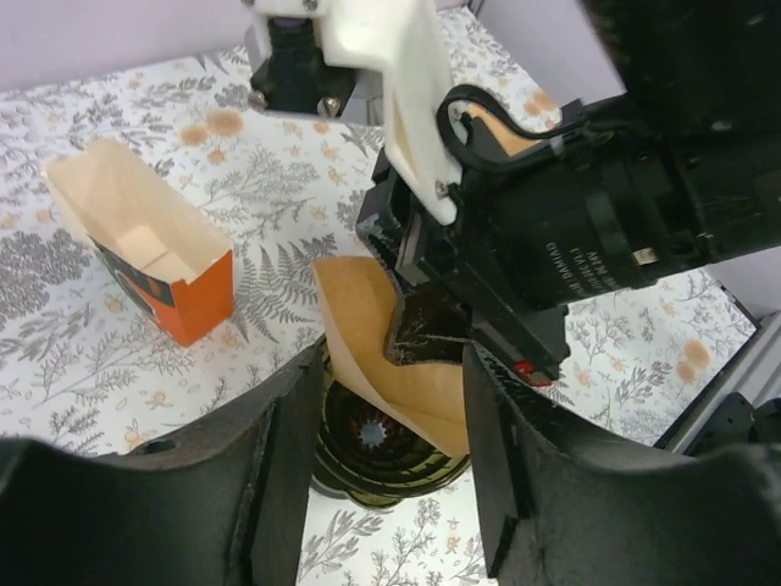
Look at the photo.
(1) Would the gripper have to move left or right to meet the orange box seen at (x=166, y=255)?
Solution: Left
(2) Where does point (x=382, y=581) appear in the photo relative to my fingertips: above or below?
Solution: Below
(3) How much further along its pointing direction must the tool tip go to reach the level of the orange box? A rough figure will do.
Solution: Around 0.25 m
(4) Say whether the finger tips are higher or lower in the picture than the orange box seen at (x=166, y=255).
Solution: Lower
